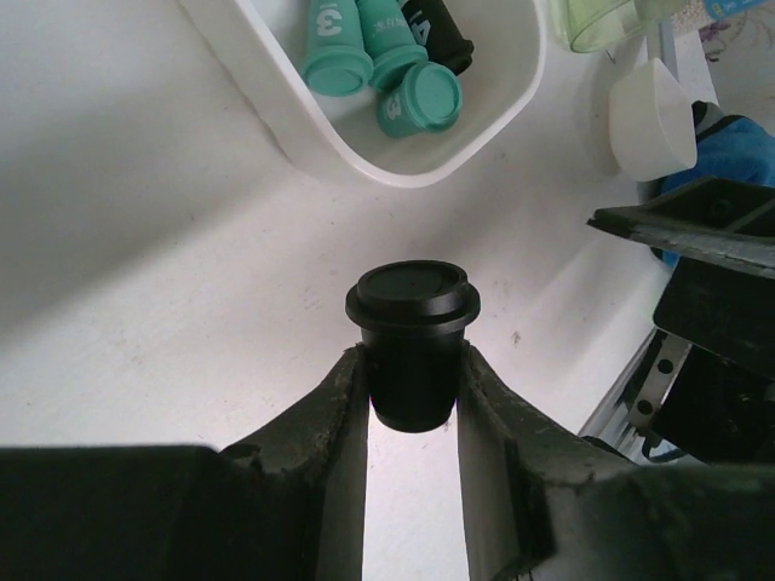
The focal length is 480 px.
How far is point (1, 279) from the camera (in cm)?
18.3
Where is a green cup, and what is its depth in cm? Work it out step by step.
Location: (337, 69)
Edges: (306, 48), (363, 48)
Apparent size = 363 - 306 = 57 px
Physical size ~ 2.8 cm
Depth = focal length * physical size / apparent size = 480 * 2.8 / 57 = 23.6 cm
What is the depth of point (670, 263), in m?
0.436
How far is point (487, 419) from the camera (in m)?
0.089
